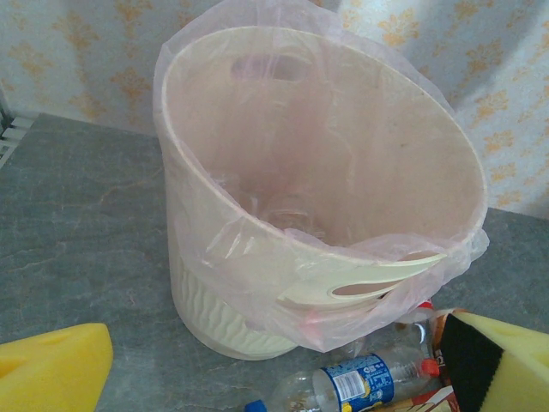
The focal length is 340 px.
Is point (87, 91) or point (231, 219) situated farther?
point (87, 91)

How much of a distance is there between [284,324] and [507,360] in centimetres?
17.3

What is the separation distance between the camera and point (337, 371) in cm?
39.0

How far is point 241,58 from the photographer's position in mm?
324

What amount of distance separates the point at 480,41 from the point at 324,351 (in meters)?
0.487

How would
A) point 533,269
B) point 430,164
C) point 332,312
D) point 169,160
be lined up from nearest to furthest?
point 169,160, point 332,312, point 430,164, point 533,269

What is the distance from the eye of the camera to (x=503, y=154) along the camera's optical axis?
2.087 feet

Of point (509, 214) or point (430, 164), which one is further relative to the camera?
point (509, 214)

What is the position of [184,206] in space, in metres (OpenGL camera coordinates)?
(-0.051, 0.000, -0.198)

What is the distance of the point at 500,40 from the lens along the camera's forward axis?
47.1cm

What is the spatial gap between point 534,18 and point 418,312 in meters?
0.425

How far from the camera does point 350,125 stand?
390 millimetres

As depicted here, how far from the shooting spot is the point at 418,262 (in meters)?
0.193

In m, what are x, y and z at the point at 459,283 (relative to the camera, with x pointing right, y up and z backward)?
(0.335, -0.136, -0.593)

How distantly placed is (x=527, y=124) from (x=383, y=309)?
0.545 metres

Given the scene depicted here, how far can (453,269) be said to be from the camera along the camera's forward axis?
0.216 m

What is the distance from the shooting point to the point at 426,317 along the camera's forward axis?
0.480 meters

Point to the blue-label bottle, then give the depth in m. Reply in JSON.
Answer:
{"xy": [360, 382], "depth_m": 0.382}

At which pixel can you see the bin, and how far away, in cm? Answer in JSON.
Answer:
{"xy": [197, 257], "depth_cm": 19.2}
